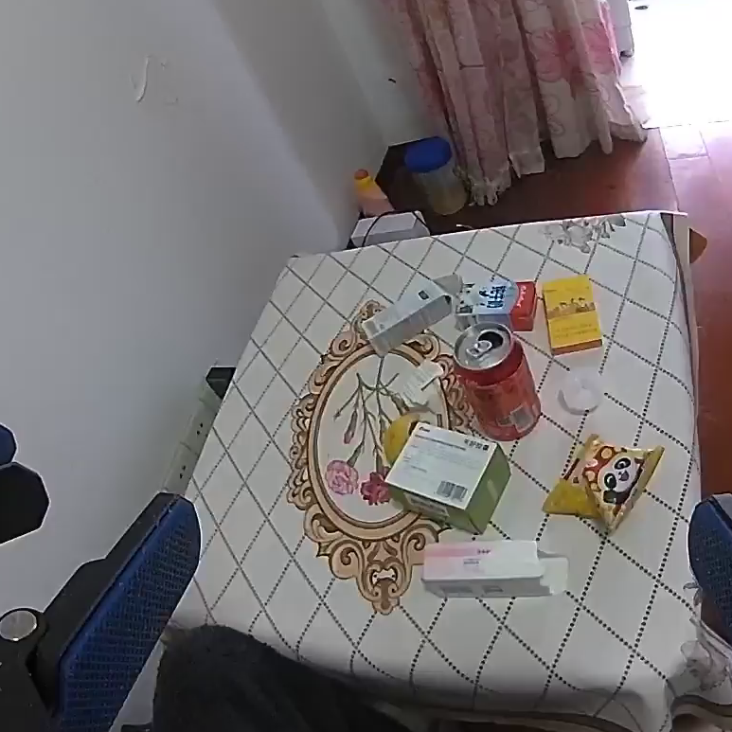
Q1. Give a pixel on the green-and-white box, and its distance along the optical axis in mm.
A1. x=450, y=479, 495 mm

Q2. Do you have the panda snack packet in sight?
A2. Yep

